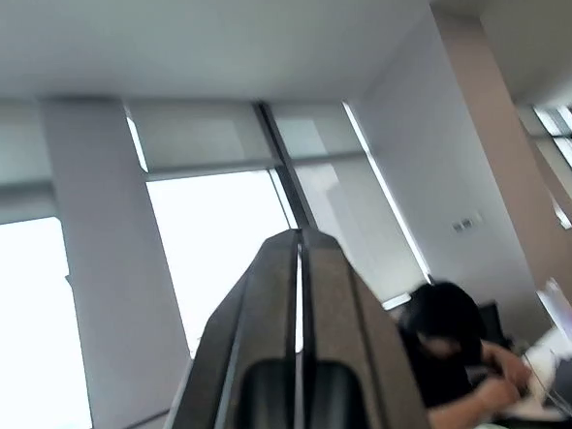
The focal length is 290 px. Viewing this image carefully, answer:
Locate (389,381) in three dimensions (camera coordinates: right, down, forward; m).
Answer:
(0.020, 0.032, 0.055)

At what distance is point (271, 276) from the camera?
2.67 inches

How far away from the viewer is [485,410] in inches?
31.23

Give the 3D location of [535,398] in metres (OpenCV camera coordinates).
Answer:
(0.721, 0.532, 0.808)

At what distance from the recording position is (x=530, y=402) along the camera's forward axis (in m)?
0.797

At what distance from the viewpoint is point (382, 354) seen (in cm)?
5.9

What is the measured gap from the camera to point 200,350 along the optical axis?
0.061 metres

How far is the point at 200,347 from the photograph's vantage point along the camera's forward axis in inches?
2.41

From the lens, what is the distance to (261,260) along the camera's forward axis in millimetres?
73

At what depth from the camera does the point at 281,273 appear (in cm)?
6.8

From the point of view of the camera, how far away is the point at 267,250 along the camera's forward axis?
2.98 inches
